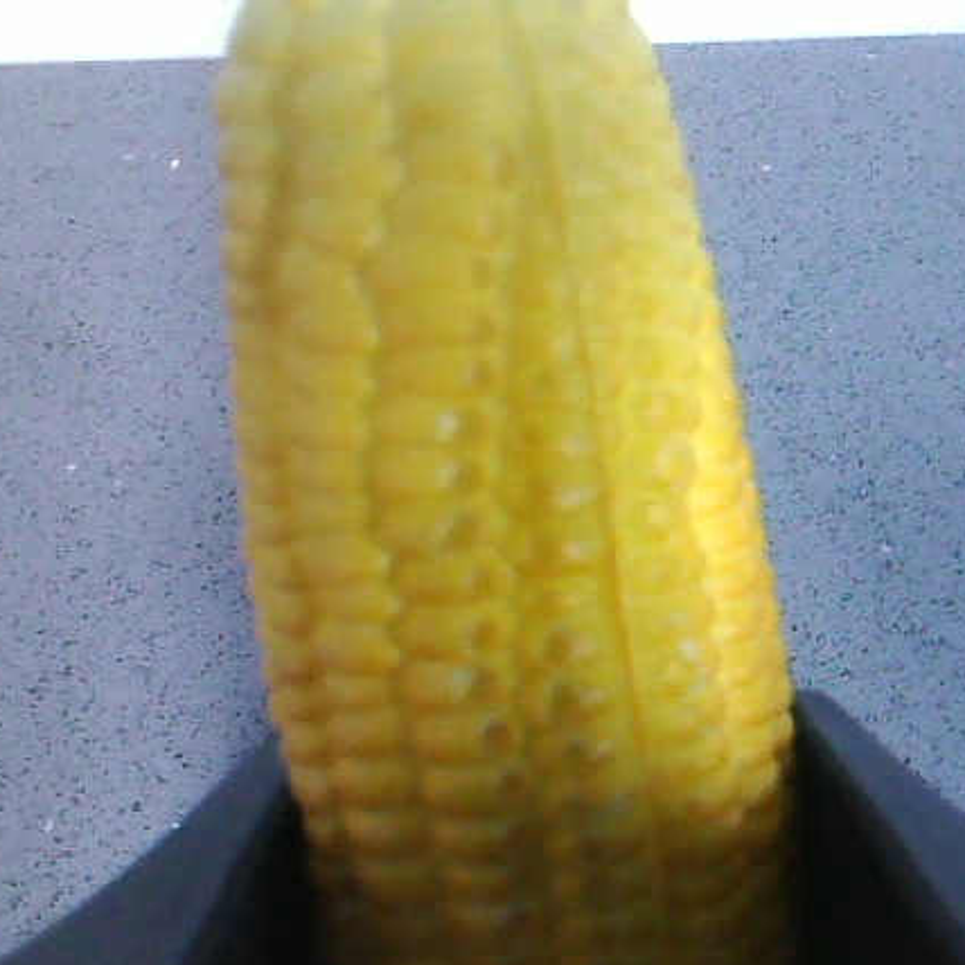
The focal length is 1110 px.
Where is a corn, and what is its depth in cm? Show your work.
Position in the image: (512, 580)
Opposite edges: (251, 582), (756, 503)
Apparent size = sqrt((756 - 251)**2 + (582 - 503)**2) = 511 px
True size ~ 4.4 cm
Depth = focal length * true size / apparent size = 1110 * 4.4 / 511 = 9.6 cm
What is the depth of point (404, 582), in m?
0.088
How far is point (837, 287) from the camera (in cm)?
44.6
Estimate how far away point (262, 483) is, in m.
0.091
